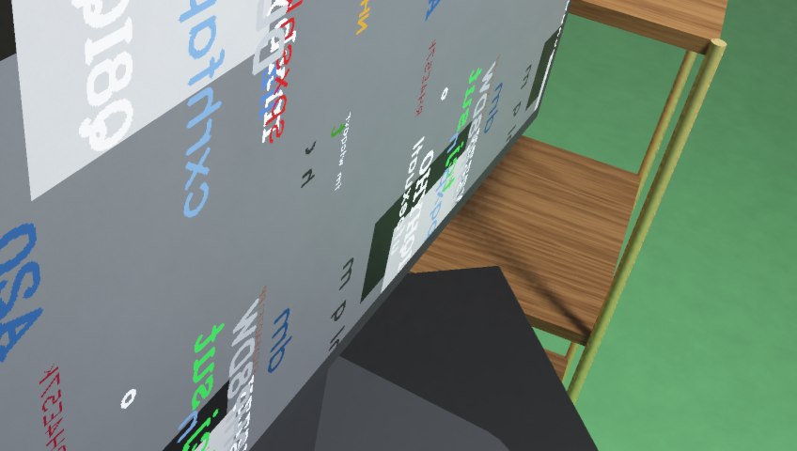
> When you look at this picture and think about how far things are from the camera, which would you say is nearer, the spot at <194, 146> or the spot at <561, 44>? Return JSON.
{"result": "spot at <194, 146>"}
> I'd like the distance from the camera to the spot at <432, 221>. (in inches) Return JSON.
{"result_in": 17.9}
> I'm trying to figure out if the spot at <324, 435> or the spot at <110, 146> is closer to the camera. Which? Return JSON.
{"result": "spot at <110, 146>"}
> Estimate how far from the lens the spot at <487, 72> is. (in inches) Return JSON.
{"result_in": 17.0}
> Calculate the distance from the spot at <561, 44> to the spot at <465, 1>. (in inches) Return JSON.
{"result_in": 99.0}
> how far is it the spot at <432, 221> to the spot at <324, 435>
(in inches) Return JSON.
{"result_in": 5.4}
